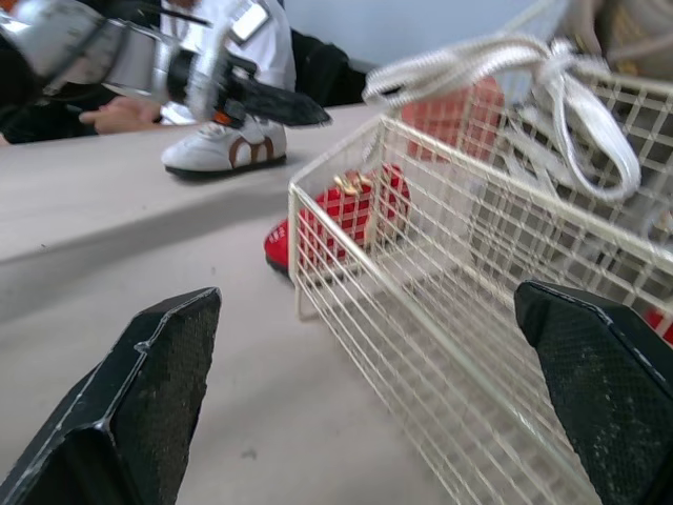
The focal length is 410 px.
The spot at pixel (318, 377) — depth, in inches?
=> 10.2 inches
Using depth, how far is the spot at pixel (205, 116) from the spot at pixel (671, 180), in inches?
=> 12.7 inches
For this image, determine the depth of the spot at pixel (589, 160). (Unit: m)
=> 0.204 metres
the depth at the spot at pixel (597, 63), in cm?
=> 19.4 centimetres
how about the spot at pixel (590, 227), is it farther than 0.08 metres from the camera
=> Yes
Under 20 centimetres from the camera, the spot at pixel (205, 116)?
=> No
